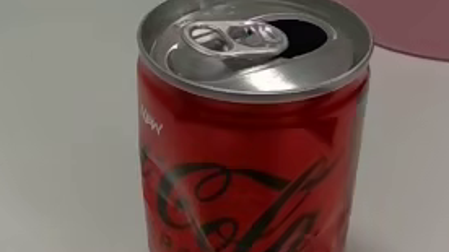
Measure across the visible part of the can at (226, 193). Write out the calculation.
Actual size ≈ 5.0 cm
Edge pixels: (143, 193), (352, 193)
Size in pixels = 352 − 143 = 209 px
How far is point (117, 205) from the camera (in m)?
0.24
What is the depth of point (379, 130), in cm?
28.1
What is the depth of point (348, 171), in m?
0.14
